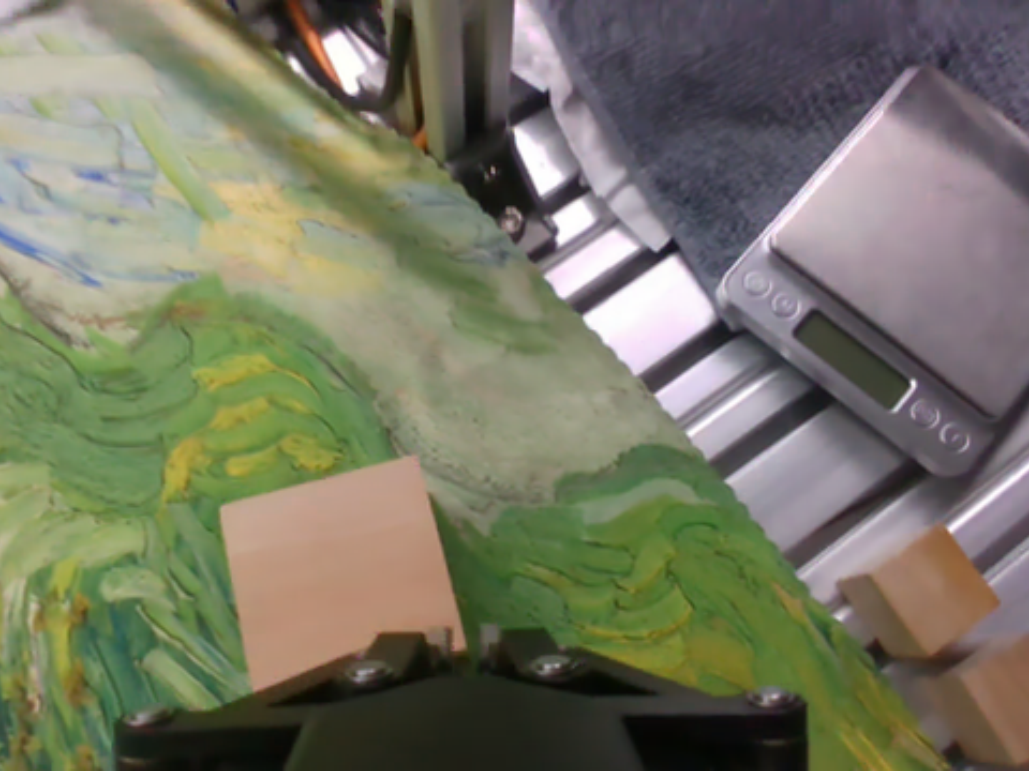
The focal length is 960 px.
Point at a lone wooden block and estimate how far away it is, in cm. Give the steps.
Position in the image: (341, 568)
Opposite edges: (237, 605), (442, 552)
Apparent size = √((442 - 237)² + (605 - 552)²) = 212 px
Actual size ≈ 6.0 cm
Depth = focal length × actual size / apparent size = 960 × 6.0 / 212 = 27.2 cm
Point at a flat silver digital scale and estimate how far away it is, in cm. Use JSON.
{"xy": [920, 255], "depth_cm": 35.0}
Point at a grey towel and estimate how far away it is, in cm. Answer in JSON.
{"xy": [727, 108], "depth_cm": 37.4}
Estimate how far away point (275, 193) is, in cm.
36.5
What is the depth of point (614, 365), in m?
0.346
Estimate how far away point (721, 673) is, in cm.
32.7
